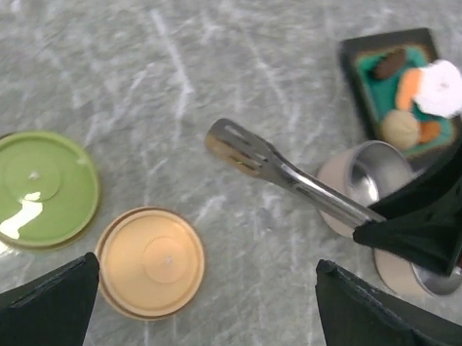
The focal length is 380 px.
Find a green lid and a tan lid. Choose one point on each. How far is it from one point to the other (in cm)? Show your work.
Green lid: pixel (34, 189), depth ≈ 34.4 cm
Tan lid: pixel (149, 250), depth ≈ 38.3 cm
Difference across the image ≈ 11.4 cm
Depth difference = 38.3 - 34.4 = 3.9 cm
Distance = √(difference across the image² + depth difference²) = √(11.4² + 3.9²) = 12.0 cm
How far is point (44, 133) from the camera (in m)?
0.351
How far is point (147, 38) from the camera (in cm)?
42.1
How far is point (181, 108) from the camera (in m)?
0.429
